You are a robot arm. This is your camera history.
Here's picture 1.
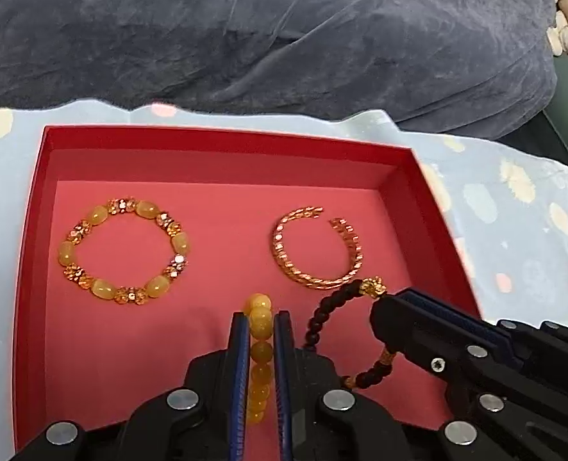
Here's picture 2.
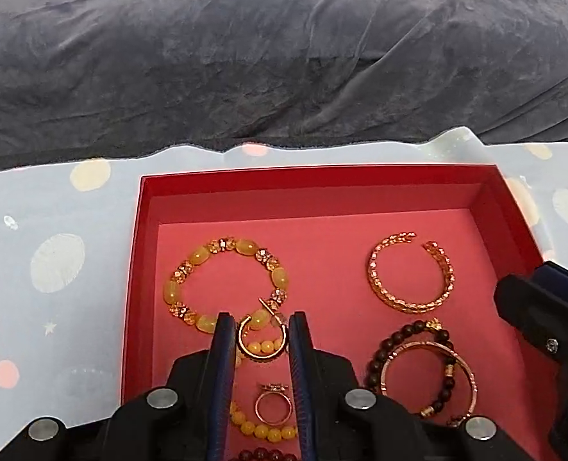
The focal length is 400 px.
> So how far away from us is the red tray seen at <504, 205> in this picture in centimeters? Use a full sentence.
Relative to the camera, the red tray seen at <504, 205> sits at a depth of 24.2 centimetres.
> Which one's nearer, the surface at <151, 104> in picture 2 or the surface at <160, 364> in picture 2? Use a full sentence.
Of the surface at <151, 104> in picture 2 and the surface at <160, 364> in picture 2, the one in front from the camera's view is the surface at <160, 364> in picture 2.
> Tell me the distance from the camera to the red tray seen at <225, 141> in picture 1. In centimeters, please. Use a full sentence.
Seen from the camera, the red tray seen at <225, 141> in picture 1 lies at a depth of 22.4 centimetres.
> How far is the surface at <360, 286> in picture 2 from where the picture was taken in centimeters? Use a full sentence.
The depth of the surface at <360, 286> in picture 2 is 24.4 centimetres.
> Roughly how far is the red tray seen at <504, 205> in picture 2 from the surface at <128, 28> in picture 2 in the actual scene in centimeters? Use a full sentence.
The surface at <128, 28> in picture 2 lies at a distance from the red tray seen at <504, 205> in picture 2 of about 61.9 centimetres.
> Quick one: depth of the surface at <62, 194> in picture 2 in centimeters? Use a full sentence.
The distance between the camera and the surface at <62, 194> in picture 2 comes out to 26.8 centimetres.
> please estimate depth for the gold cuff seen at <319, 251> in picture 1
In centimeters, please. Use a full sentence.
From the lens, the gold cuff seen at <319, 251> in picture 1 is about 25.3 centimetres away.
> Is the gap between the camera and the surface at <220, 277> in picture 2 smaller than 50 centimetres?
Yep.
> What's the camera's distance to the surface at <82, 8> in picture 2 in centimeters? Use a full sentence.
From the lens, the surface at <82, 8> in picture 2 is about 57.1 centimetres away.
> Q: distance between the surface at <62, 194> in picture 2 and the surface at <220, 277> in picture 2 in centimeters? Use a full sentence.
distance from the surface at <62, 194> in picture 2 to the surface at <220, 277> in picture 2 is roughly 14.4 centimetres
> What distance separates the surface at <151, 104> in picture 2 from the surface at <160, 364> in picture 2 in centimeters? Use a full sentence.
distance from the surface at <151, 104> in picture 2 to the surface at <160, 364> in picture 2 is roughly 58.4 centimetres
